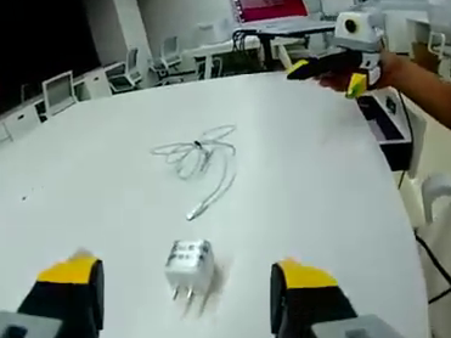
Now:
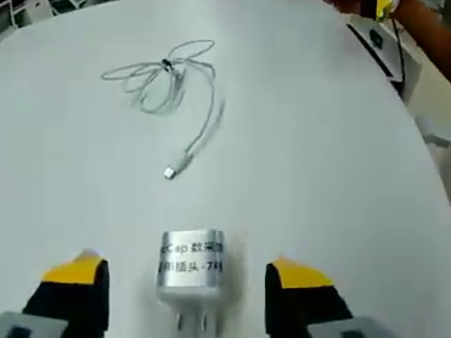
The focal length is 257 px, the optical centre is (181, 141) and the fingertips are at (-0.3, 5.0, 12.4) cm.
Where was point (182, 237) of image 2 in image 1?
[185, 242]
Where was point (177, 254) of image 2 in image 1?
[180, 251]
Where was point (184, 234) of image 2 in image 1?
[187, 241]
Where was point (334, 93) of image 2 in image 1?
[325, 161]
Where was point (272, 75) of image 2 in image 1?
[277, 151]
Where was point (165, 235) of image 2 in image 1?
[176, 242]
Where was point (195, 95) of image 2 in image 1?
[218, 166]
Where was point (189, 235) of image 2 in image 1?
[189, 242]
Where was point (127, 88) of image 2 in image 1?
[168, 161]
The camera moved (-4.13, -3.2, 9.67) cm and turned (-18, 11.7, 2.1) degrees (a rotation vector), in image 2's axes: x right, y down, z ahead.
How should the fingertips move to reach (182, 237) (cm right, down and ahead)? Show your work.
Match in image 1: (185, 242)
Lens distortion: small
Without the rotation = (185, 242) rotated by (18, -11.7, -2.1) degrees = (135, 158)
Parallax in y = 158 - 237 = -79 px
Pixels from centre = 158 - 141 = 17 px
Depth = (focal length * move down - pixels from centre * move ahead) / parallax = (257 * (-3.2) - 17 * 9.67) / (-79) = (-822.4 - 164.39) / (-79) = -986.79 / (-79) = 12.5 cm
Right of the camera ~ 0.1 cm
Down from the camera ~ 4.9 cm
Offset = (right, down, depth) - fingertips = (0.1, 4.9, 12.5) - (-0.3, 5.0, 12.4) = (0.4, -0.1, 0.1) cm
Between the fingers? yes
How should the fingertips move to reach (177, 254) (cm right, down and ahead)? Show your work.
Match in image 1: (180, 251)
Lens distortion: small
Without the rotation = (180, 251) rotated by (18, -11.7, -2.1) degrees = (131, 166)
Parallax in y = 166 - 254 = -88 px
Pixels from centre = 166 - 141 = 25 px
Depth = (focal length * move down - pixels from centre * move ahead) / parallax = (257 * (-3.2) - 25 * 9.67) / (-88) = (-822.4 - 241.75) / (-88) = -1064.15 / (-88) = 12.1 cm
Right of the camera ~ -0.2 cm
Down from the camera ~ 5.7 cm
Offset = (right, down, depth) - fingertips = (-0.2, 5.7, 12.1) - (-0.3, 5.0, 12.4) = (0.1, 0.7, -0.3) cm
Between the fingers? yes
